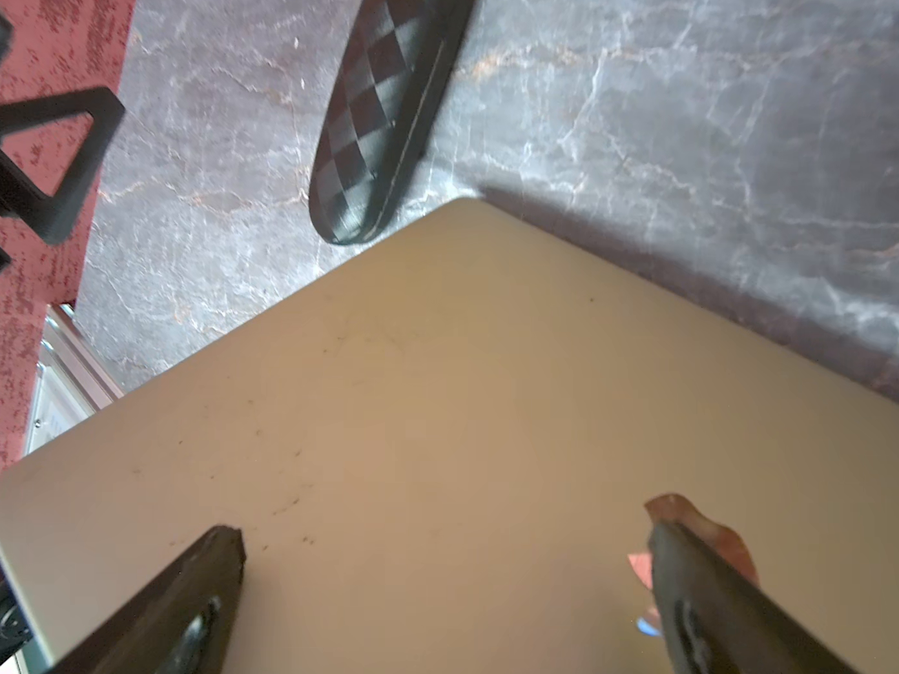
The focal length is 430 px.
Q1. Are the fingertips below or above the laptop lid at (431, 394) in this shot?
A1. Below.

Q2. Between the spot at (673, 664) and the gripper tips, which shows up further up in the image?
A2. The gripper tips.

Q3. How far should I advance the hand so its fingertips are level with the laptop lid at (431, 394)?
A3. 5.6 cm.

